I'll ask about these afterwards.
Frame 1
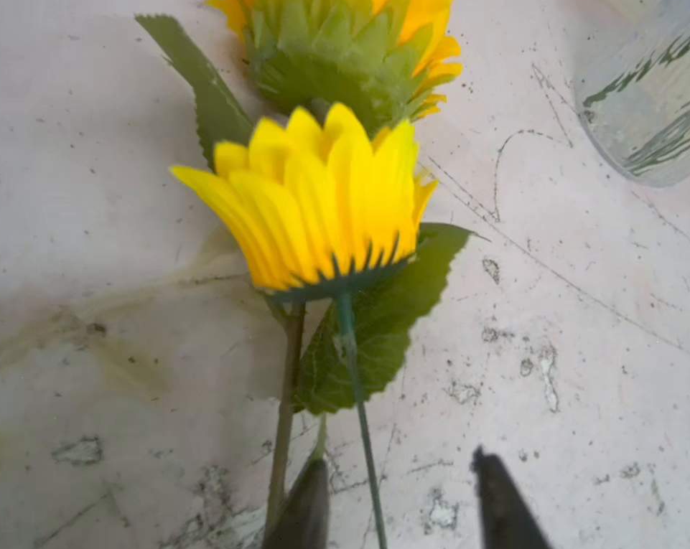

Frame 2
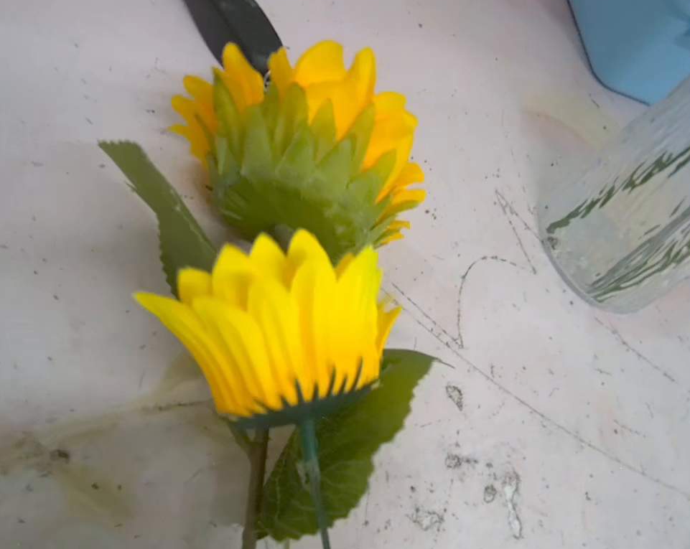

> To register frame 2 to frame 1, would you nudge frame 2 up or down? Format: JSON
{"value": "up"}
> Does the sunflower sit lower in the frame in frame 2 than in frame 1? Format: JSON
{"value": "yes"}
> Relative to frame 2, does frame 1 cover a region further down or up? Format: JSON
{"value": "down"}
